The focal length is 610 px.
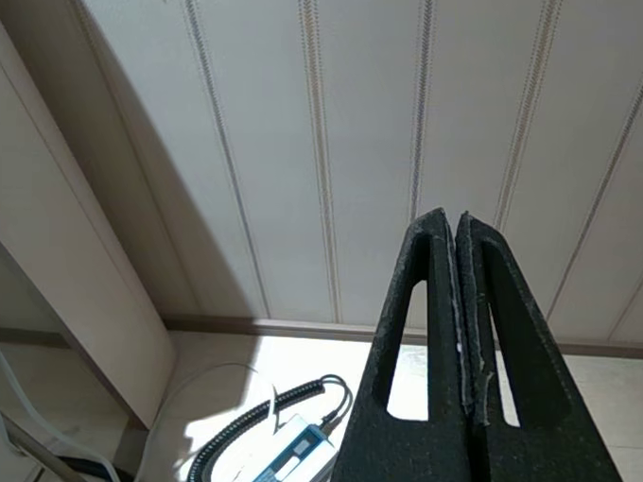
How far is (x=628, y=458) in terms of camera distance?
950 mm

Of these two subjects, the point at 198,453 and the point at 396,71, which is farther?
the point at 198,453

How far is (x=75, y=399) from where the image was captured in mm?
1116

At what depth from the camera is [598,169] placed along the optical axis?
739mm

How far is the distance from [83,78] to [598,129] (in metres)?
0.611

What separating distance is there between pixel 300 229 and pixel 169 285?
1.006ft

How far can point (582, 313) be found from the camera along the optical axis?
0.987 meters

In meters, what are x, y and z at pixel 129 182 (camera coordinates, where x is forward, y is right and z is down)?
(0.909, -0.266, -0.081)

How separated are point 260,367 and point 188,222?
1.072 feet

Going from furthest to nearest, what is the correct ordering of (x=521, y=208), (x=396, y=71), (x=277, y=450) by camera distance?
(x=277, y=450), (x=521, y=208), (x=396, y=71)

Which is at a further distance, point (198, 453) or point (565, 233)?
point (198, 453)

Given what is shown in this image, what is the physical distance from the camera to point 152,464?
104.0cm

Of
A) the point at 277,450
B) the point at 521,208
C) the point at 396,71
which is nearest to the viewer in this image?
the point at 396,71

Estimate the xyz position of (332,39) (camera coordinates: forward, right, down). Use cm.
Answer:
(66.3, 1.4, -21.5)

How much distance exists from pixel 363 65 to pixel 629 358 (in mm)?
758

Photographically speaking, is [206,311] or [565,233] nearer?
[565,233]

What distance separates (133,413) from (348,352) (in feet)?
1.227

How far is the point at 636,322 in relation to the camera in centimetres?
98.3

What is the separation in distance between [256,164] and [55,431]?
1.875ft

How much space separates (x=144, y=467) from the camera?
103.6 cm

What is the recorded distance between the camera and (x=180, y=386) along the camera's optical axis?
3.717ft

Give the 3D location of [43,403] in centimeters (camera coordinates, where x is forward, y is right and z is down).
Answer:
(111.4, -47.4, 28.1)

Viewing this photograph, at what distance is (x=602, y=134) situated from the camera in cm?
69.6
